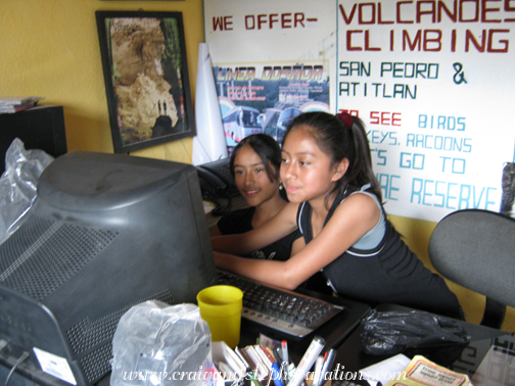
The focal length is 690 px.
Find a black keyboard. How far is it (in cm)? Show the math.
Position in the image: (280, 306)
Endpoints: (219, 283), (325, 322)
Apparent size = √((325 - 219)² + (322 - 283)²) = 113 px
Actual size ≈ 23.8 cm
Depth = focal length · actual size / apparent size = 690 · 23.8 / 113 = 145.3 cm
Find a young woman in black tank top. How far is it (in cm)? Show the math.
Position in the image: (336, 224)
Endpoints: (283, 144), (451, 316)
Apparent size = √((451 - 283)² + (316 - 144)²) = 240 px
Actual size ≈ 60.9 cm
Depth = focal length · actual size / apparent size = 690 · 60.9 / 240 = 175.1 cm
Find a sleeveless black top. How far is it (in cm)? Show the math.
Position in the image: (383, 272)
Endpoints: (297, 223), (463, 317)
Apparent size = √((463 - 297)² + (317 - 223)²) = 191 px
Actual size ≈ 48.7 cm
Depth = focal length · actual size / apparent size = 690 · 48.7 / 191 = 175.9 cm
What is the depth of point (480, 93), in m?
2.156
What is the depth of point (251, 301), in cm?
148.8
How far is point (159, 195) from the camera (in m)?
1.262
